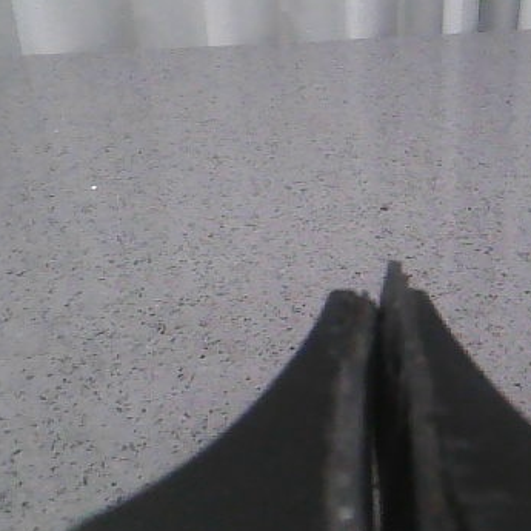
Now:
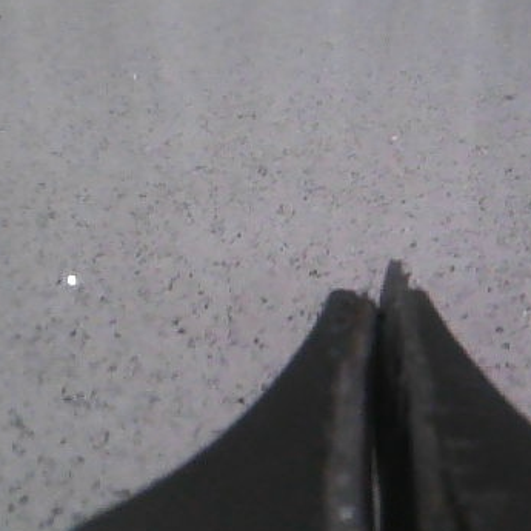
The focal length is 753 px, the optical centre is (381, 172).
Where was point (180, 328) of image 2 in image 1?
hidden
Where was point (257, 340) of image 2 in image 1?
hidden
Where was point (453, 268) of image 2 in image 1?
hidden
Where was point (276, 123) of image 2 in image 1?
[172, 265]
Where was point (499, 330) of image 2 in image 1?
hidden
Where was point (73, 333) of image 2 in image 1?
out of view
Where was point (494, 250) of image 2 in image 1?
hidden
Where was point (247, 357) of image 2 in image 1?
out of view
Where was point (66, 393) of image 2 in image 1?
out of view
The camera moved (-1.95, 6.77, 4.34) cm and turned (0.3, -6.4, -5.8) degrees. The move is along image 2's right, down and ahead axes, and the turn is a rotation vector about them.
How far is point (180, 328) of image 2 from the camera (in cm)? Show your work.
Same point in image 1: hidden, so can't triangulate
Estimated depth ≈ 23.7 cm
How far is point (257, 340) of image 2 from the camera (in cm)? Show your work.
Same point in image 1: hidden, so can't triangulate
Estimated depth ≈ 23.3 cm
